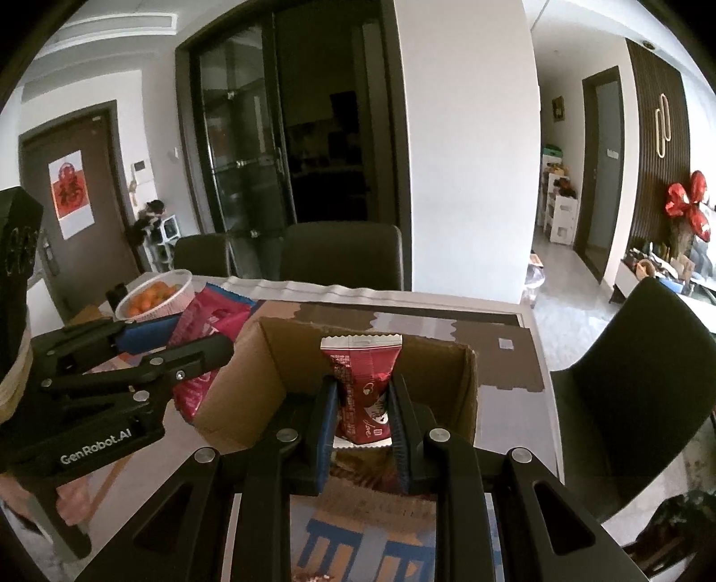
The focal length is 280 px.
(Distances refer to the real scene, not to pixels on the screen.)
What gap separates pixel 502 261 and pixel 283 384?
123.5 centimetres

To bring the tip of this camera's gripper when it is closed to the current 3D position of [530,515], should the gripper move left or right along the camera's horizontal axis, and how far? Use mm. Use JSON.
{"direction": "right", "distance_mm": 37}

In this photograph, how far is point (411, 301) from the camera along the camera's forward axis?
0.59 metres

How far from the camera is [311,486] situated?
0.200 ft

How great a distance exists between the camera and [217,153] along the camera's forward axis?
1522 millimetres

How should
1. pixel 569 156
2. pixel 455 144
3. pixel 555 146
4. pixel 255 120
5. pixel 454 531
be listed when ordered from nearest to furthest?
pixel 454 531 < pixel 455 144 < pixel 255 120 < pixel 569 156 < pixel 555 146

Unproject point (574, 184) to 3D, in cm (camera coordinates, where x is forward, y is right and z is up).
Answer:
(235.6, 258.5, 150.2)

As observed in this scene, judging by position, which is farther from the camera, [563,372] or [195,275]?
[195,275]

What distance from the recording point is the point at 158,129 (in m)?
1.38

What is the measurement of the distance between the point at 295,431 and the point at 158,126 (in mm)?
2523

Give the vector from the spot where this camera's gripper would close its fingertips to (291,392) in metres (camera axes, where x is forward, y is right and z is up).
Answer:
(0.240, -0.101, -0.082)

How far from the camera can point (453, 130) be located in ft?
3.19

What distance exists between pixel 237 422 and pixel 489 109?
4.367 ft

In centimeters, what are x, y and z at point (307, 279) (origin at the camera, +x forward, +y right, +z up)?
(79.6, -15.9, 8.4)

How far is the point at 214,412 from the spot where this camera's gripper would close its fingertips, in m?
0.19

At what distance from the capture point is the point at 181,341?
144 mm

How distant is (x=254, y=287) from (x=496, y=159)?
3.595 ft

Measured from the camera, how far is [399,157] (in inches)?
44.22

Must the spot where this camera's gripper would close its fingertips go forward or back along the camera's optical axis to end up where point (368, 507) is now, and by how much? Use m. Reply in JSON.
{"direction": "forward", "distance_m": 0.033}

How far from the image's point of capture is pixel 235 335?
14.5 centimetres

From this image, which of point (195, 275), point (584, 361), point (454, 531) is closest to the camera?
point (454, 531)

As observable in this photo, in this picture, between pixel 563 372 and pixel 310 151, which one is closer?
pixel 563 372

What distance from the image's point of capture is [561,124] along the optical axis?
92.88 inches

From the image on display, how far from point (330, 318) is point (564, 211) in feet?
10.91

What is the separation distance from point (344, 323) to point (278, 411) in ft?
0.79

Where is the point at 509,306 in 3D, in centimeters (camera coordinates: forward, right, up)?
(53.8, 32.0, 0.3)

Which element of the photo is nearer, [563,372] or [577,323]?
[563,372]
